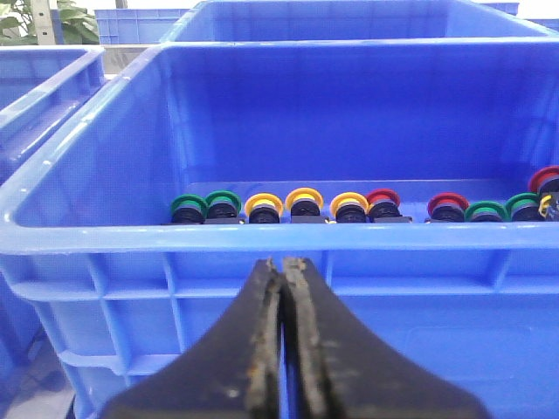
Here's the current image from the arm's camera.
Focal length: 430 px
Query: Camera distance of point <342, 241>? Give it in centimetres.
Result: 16.7 cm
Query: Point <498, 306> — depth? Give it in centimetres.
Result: 19.2 cm
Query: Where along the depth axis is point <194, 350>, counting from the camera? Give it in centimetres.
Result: 7.3 cm
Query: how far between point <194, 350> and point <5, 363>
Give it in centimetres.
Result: 26.7 cm
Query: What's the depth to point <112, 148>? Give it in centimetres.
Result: 29.5 cm
